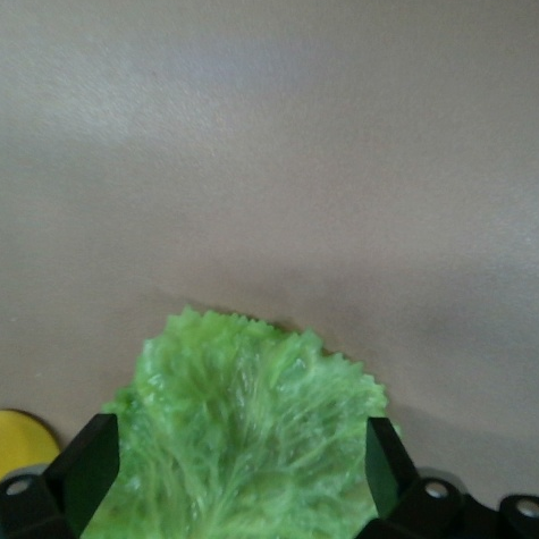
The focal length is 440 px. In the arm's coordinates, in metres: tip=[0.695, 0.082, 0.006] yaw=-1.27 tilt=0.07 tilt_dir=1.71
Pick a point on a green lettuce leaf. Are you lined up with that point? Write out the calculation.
Green lettuce leaf: pixel (243, 420)
Spot straight below the gripper: (246, 428)
Gap right in the image ≈ 0.000 m
Gap up in the image ≈ 0.004 m
Image right, in the arm's axes = (cos(yaw), sin(yaw)) = (cos(-1.27), sin(-1.27)) = (0.296, -0.955)
Image up, in the arm's axes = (-sin(yaw), cos(yaw)) = (0.955, 0.296)
Move = gap right × image right + gap up × image up = 0.000 × (0.296, -0.955) + 0.004 × (0.955, 0.296) = (0.004, 0.001) m
New position = tip + move = (0.695, 0.082) + (0.004, 0.001) = (0.699, 0.083) m
Distance to move = √(0.004² + 0.001²) = 0.004 m
Lined up (within 0.02 m)? 0.004 < 0.02, so yes
